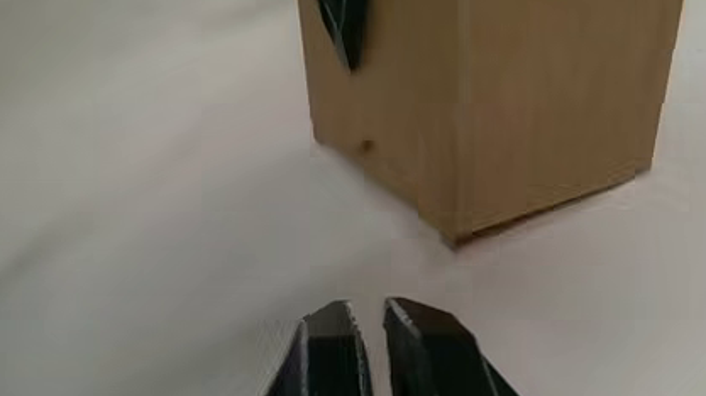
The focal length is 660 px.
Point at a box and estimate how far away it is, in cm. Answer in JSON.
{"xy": [530, 75], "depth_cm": 17.5}
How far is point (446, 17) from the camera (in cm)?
16.1
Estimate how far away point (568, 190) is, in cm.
20.7
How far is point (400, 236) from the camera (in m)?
0.210
